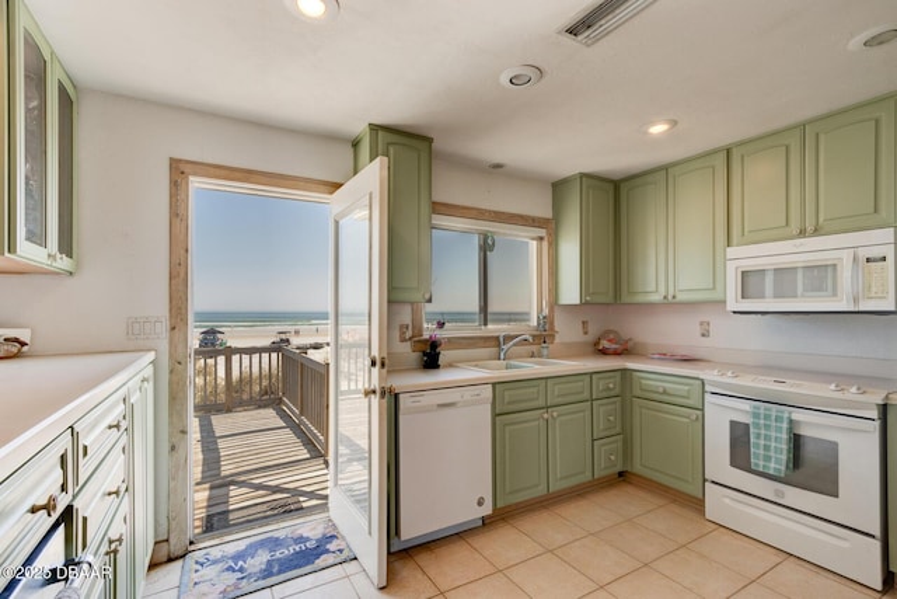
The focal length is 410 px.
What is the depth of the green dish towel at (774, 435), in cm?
223.8
